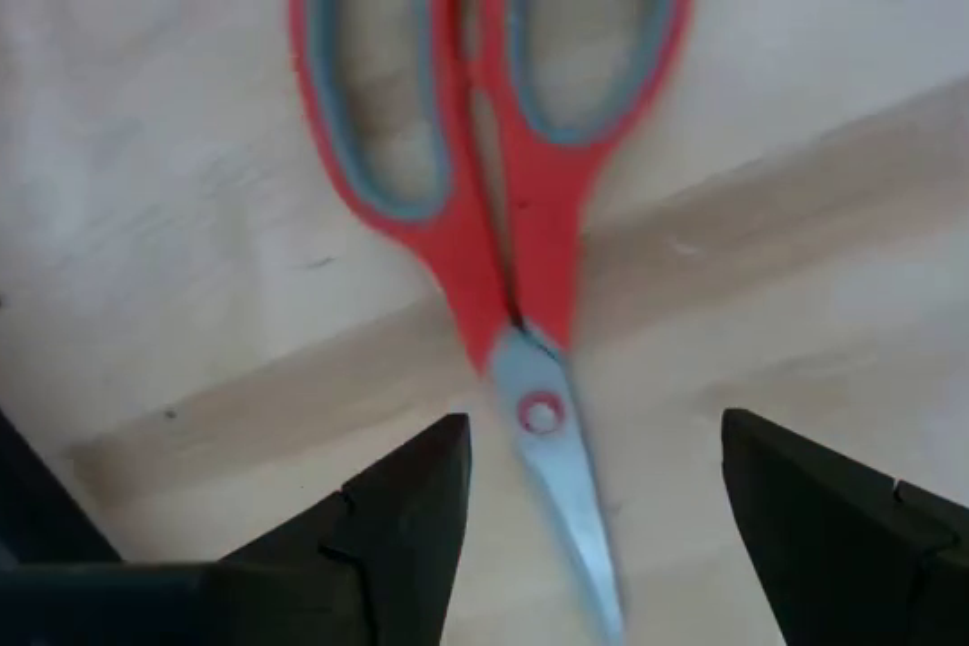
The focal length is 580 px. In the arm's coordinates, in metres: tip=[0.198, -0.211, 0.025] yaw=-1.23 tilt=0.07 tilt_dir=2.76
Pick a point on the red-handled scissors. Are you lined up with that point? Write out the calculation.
Red-handled scissors: pixel (544, 230)
Going straight down, the gripper lands at: (588, 372)
Gap right in the picture ≈ -0.011 m
Gap up in the picture ≈ 0.032 m
Picture right, in the arm's axes = (cos(yaw), sin(yaw)) = (cos(-1.23), sin(-1.23)) = (0.334, -0.942)
Picture up, in the arm's axes = (-sin(yaw), cos(yaw)) = (0.942, 0.334)
Move = gap right × picture right + gap up × picture up = -0.011 × (0.334, -0.942) + 0.032 × (0.942, 0.334) = (0.026, 0.021) m
Goal = tip + move = (0.198, -0.211) + (0.026, 0.021) = (0.224, -0.190) m
Length of the move = √(0.026² + 0.021²) = 0.033 m
Lined up (within 0.02 m)? 0.033 ≥ 0.02, so no
